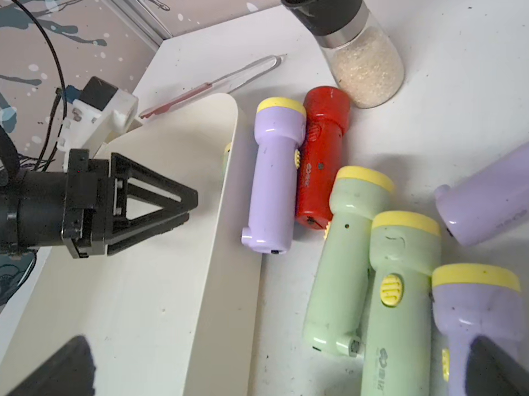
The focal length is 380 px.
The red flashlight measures 37 millimeters across.
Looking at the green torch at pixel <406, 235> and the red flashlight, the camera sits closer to the green torch.
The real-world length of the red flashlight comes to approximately 122 millimeters.
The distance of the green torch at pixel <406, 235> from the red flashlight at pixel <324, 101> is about 148 millimeters.
